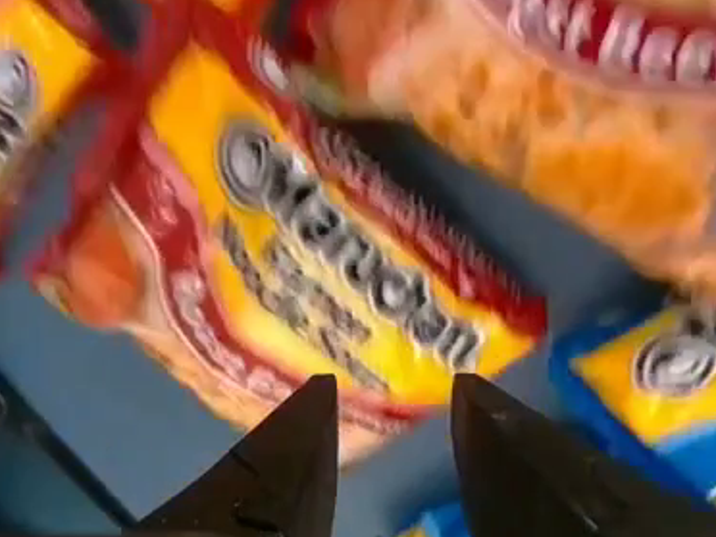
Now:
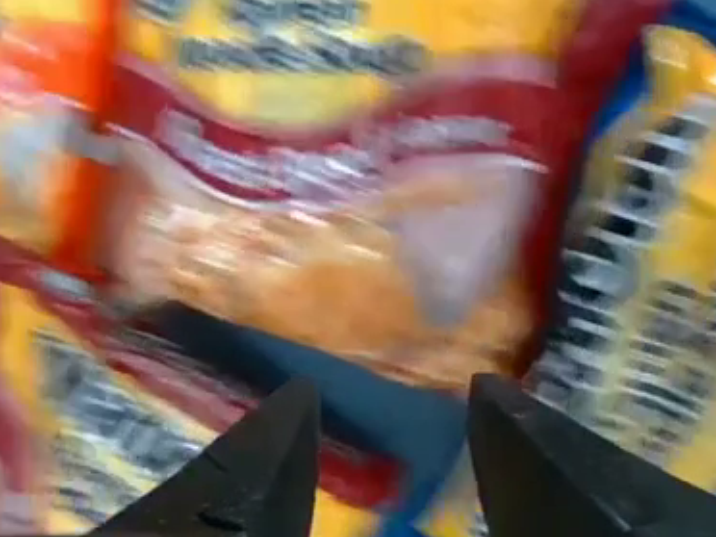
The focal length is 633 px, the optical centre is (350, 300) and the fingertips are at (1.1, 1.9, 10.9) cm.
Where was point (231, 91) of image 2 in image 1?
out of view
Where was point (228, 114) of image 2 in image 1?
out of view
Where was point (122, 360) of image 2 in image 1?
[336, 175]
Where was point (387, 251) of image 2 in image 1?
[698, 161]
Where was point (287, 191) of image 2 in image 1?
[595, 63]
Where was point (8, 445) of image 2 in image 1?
[184, 231]
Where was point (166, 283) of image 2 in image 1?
[406, 105]
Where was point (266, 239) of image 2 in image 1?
[551, 103]
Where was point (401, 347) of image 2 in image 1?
[662, 243]
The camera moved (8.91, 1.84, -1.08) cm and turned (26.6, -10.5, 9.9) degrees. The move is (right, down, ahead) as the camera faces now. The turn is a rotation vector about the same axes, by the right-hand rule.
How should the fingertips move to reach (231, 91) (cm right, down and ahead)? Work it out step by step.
In image 1: out of view, so can't triangulate
Depth ≈ 14.7 cm
Right of the camera = (x - centre x) · depth / focal length = (231 - 350) · 14.7 / 633 = -2.8 cm
Down from the camera = (y - centre y) · depth / focal length = (91 - 300) · 14.7 / 633 = -4.9 cm
Offset = (right, down, depth) - fingertips = (-2.8, -4.9, 14.7) - (1.1, 1.9, 10.9) = (-3.9, -6.8, 3.8) cm
Would the fingertips close on that exact spot? no
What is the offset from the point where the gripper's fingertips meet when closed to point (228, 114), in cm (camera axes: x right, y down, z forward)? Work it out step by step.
In image 1: out of view, so can't triangulate
Depth ≈ 14.8 cm
Right of the camera = (x - centre x) · depth / focal length = (228 - 350) · 14.8 / 633 = -2.9 cm
Down from the camera = (y - centre y) · depth / focal length = (114 - 300) · 14.8 / 633 = -4.3 cm
Offset = (right, down, depth) - fingertips = (-2.9, -4.3, 14.8) - (1.1, 1.9, 10.9) = (-4.0, -6.2, 3.9) cm
Would the fingertips close on that exact spot? no
